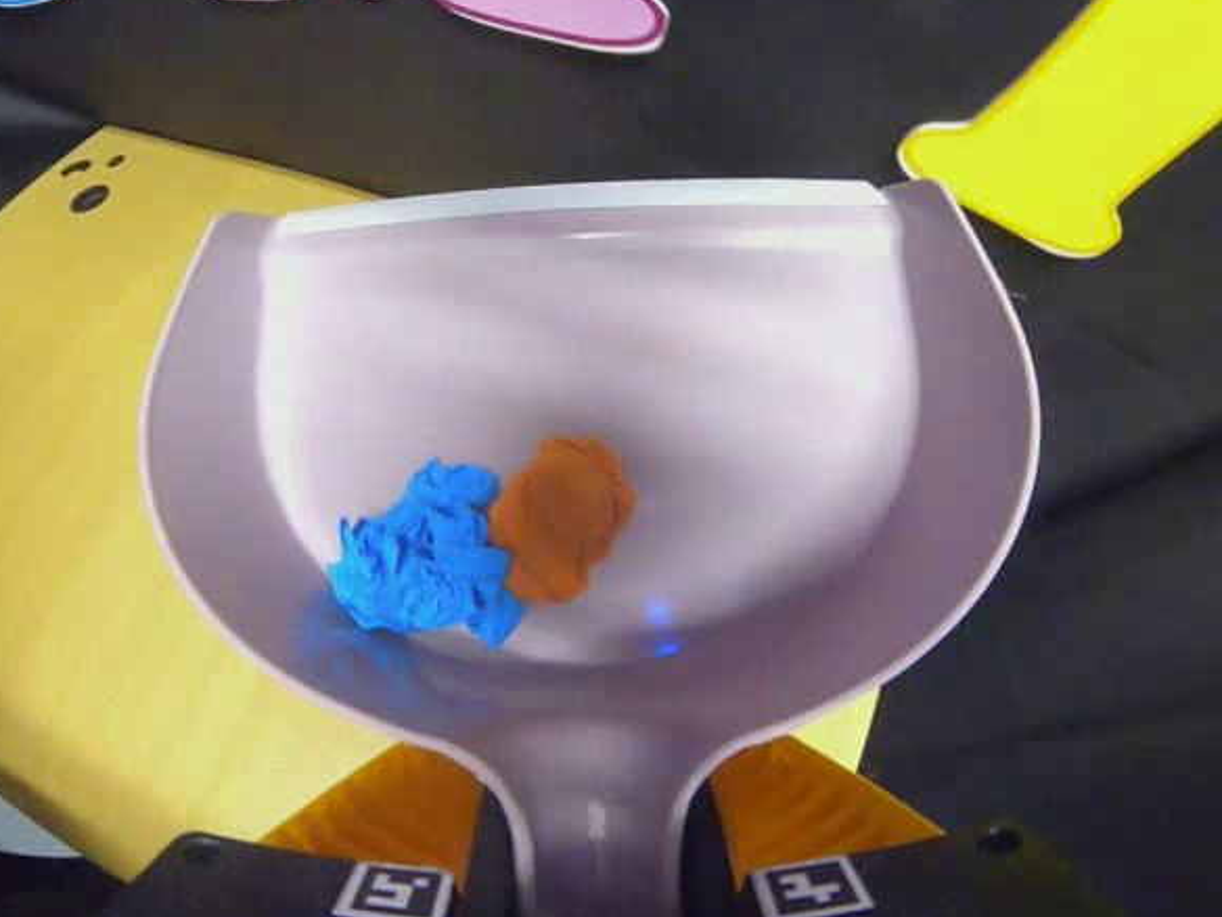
At which pixel can you see the dustpan, and how far away, in centimeters? Answer "n/a" if you can't see it.
(589, 369), 16 cm

Find an orange wad. Give the pixel, then the depth in centimeters. Answer "n/a" if you can't see it.
(563, 516), 15 cm

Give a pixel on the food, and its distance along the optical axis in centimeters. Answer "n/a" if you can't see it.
n/a

